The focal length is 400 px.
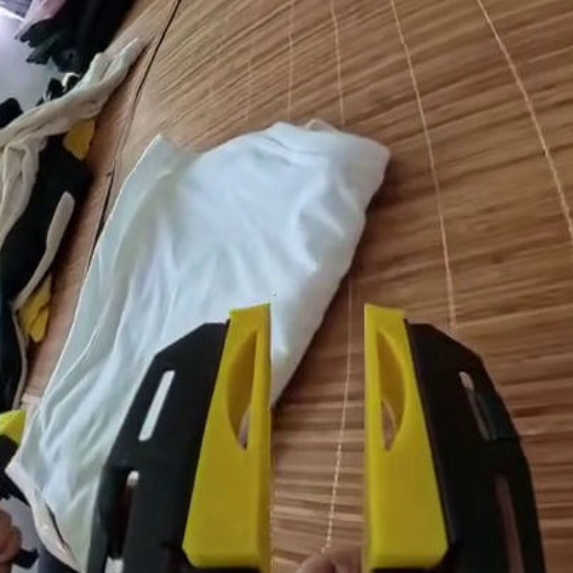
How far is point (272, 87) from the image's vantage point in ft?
1.274

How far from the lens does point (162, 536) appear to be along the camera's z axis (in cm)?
5.9

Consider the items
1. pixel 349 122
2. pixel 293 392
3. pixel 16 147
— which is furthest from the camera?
pixel 16 147

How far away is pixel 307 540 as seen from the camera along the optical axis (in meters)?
0.191

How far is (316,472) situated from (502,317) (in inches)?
5.07

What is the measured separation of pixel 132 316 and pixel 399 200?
26.9cm

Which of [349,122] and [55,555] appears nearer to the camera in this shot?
[349,122]

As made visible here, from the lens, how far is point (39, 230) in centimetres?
64.3

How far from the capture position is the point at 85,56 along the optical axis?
1.120m

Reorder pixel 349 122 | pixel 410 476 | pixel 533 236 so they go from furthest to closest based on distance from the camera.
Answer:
1. pixel 349 122
2. pixel 533 236
3. pixel 410 476

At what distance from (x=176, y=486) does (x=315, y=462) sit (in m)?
0.156

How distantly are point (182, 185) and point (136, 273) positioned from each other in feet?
0.320

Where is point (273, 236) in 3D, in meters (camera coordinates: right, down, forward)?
(-0.009, -0.036, 0.286)

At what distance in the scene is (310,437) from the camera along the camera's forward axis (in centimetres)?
21.5

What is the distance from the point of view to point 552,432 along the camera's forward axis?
13.9 centimetres

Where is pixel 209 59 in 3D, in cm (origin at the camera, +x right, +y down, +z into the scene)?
(-11.2, -31.9, 51.4)

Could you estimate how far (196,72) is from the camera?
524 mm

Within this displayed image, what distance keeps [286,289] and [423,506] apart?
0.668 feet

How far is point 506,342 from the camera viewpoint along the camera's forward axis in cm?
17.3

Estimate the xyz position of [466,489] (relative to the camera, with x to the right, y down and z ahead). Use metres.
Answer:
(0.033, 0.037, 0.063)

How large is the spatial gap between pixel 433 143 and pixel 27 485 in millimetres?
610

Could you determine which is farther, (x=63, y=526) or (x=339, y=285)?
(x=63, y=526)

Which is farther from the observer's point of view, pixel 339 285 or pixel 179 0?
pixel 179 0
